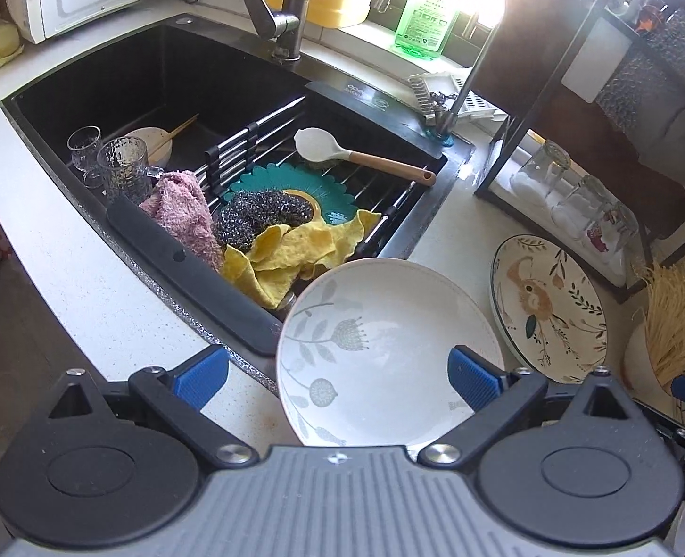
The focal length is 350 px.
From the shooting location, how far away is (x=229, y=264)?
31.6cm

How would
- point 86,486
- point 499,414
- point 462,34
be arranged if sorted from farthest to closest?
point 462,34 → point 499,414 → point 86,486

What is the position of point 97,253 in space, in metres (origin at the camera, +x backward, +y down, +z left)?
(-0.267, -0.021, 0.224)

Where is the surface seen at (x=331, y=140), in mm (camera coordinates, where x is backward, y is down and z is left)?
(-483, -198, 16)

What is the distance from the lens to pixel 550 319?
1.148 feet

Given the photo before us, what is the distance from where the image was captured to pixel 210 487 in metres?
0.049

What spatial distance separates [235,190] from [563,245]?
0.452 meters

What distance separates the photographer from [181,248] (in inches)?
11.50

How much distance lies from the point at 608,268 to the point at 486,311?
25.8cm

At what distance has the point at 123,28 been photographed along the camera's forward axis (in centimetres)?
50.4

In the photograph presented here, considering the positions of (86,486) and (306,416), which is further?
(306,416)

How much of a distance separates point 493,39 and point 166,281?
467 mm

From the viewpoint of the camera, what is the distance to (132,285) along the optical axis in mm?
264

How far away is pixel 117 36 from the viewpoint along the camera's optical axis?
0.483 meters

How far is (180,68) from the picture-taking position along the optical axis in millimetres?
594

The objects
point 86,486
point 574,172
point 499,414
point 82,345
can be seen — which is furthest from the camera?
point 574,172

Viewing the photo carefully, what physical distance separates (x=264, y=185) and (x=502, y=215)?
32.1 centimetres

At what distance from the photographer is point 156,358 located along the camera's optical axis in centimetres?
24.1

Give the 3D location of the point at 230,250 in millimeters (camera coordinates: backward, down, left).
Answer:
(-311, -25, 102)

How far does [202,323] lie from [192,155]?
44.3 cm

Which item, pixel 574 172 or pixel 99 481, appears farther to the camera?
pixel 574 172

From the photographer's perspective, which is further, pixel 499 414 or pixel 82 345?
pixel 82 345

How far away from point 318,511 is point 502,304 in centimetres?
34.3
